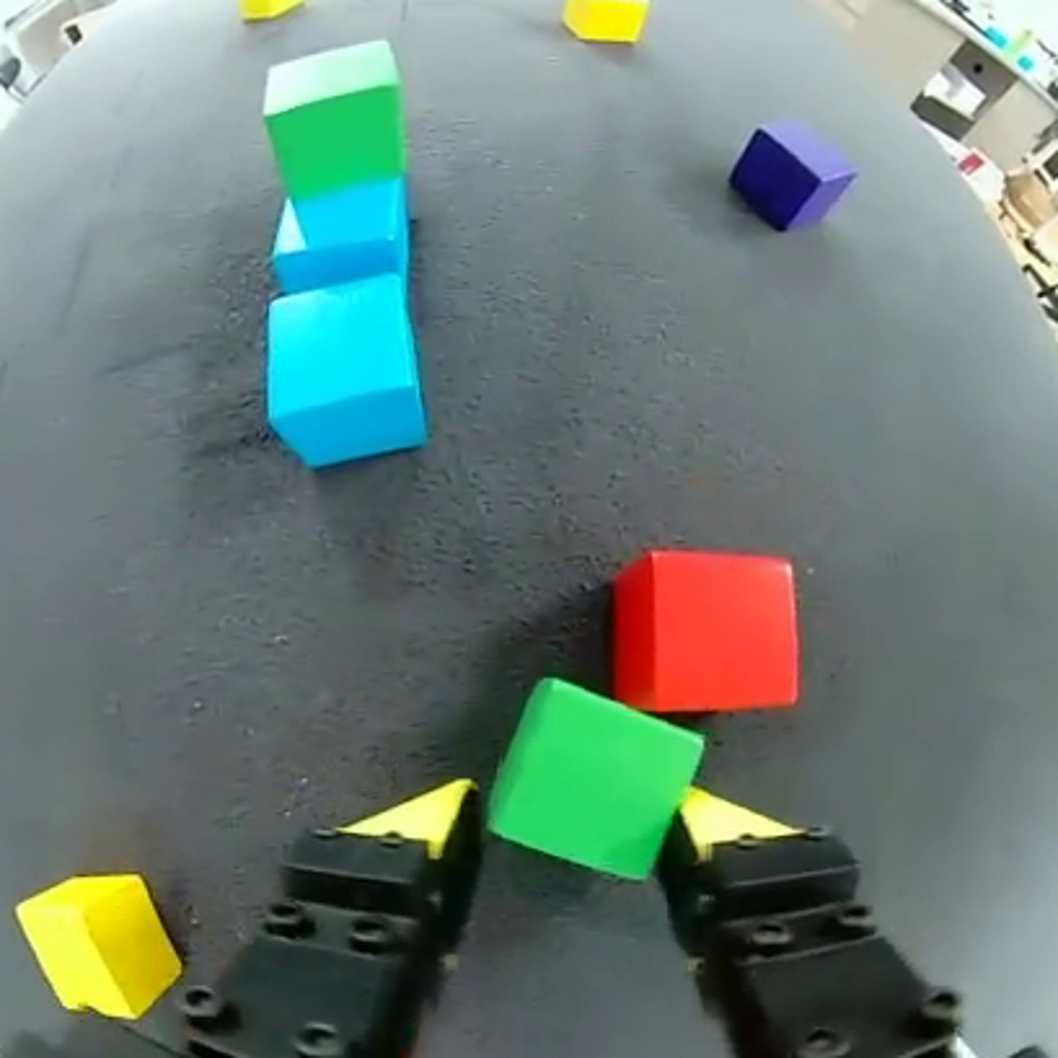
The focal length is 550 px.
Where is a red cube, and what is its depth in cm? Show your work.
Location: (702, 622)
Endpoints: (706, 552), (706, 710)
Size in the image = 710 − 552 = 158 px
Actual size ≈ 3.0 cm
Distance from the camera = focal length × actual size / size in the image = 550 × 3.0 / 158 = 10.4 cm
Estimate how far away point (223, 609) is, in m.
0.111
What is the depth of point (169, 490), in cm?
11.2
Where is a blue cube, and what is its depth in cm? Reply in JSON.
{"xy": [345, 391], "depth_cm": 9.4}
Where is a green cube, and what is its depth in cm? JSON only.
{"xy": [591, 785], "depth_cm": 9.2}
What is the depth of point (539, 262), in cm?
13.8
